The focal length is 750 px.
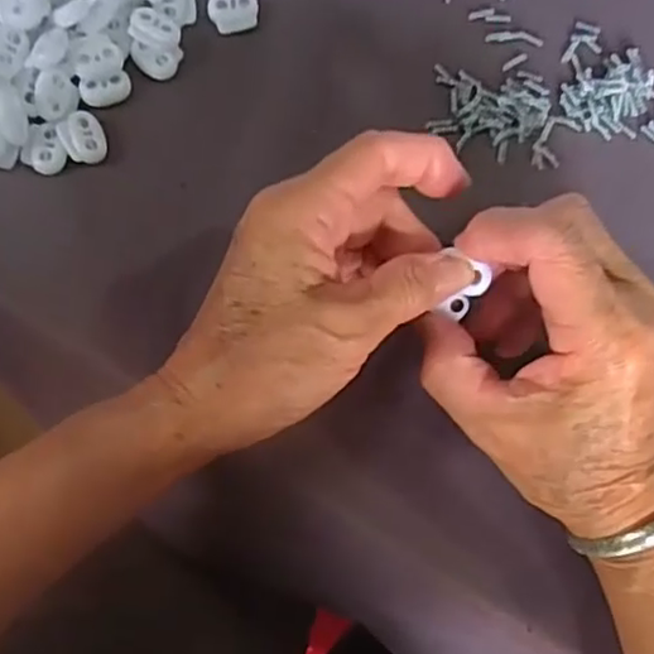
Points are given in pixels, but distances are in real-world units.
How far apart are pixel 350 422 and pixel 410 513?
0.157ft

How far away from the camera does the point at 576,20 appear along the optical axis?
0.402 meters

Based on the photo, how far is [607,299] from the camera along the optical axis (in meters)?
0.257

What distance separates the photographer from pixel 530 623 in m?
0.306

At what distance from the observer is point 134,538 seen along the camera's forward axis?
1.262ft

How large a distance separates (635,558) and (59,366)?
25.1 cm

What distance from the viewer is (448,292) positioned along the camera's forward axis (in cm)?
28.8

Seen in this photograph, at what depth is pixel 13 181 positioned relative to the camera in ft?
1.098

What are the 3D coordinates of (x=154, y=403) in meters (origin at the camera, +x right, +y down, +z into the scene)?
(-0.059, 0.027, 0.249)

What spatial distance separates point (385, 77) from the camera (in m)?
0.377

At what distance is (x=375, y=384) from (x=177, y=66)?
0.170 metres

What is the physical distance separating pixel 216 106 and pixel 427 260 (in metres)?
0.134

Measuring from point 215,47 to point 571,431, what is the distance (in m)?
0.233

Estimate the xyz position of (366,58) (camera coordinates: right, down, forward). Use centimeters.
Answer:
(1.6, -11.6, 37.7)

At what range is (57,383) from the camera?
33.5 cm

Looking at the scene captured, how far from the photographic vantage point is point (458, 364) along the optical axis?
28.1 centimetres

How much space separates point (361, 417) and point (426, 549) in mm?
65

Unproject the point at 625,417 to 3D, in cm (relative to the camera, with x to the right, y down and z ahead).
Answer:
(10.1, 3.3, 26.3)
